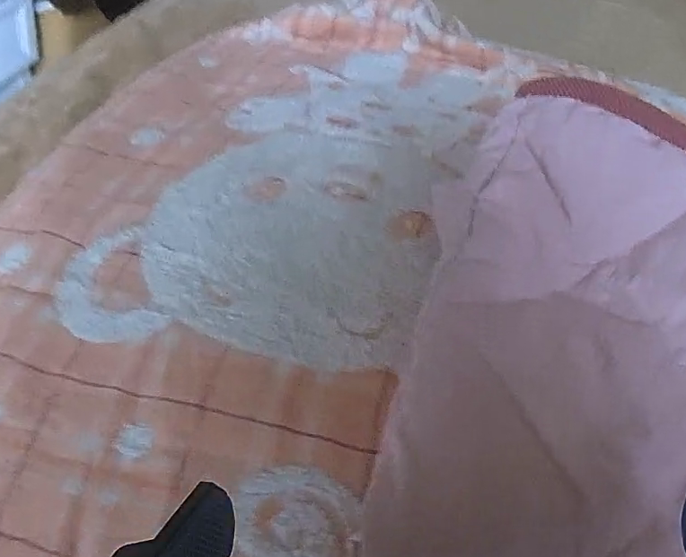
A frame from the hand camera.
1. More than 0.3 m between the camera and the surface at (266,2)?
Yes
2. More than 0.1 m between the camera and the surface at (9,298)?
Yes
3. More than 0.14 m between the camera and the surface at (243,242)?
Yes
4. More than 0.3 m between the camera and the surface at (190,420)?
No
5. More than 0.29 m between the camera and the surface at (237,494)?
No
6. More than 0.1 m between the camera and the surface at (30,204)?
Yes
